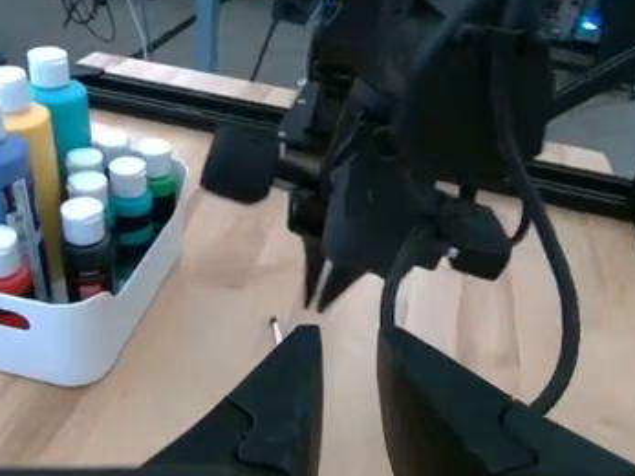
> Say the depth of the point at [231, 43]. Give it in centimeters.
Looks like 342.5 centimeters.
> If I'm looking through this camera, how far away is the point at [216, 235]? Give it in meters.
Estimated at 0.561 meters.
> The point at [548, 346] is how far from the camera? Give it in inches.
19.5 inches.
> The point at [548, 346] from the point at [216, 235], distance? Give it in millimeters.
309 millimeters or so.
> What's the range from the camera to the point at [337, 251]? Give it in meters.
The point at [337, 251] sits about 0.292 meters away.
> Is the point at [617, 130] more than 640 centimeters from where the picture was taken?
No.
